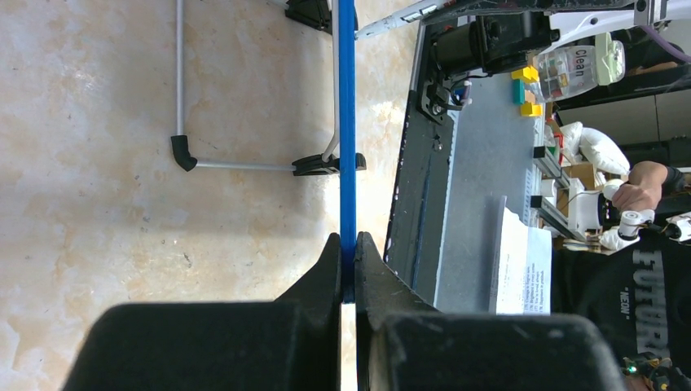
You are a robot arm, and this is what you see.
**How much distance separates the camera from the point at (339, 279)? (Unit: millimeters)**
94 millimeters

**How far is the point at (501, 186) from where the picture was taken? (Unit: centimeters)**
69 centimeters

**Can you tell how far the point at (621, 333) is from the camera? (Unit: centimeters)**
88 centimeters

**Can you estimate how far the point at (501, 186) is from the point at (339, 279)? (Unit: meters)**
0.67 meters

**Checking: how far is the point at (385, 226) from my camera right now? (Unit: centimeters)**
42 centimeters

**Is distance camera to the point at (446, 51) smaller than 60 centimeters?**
Yes

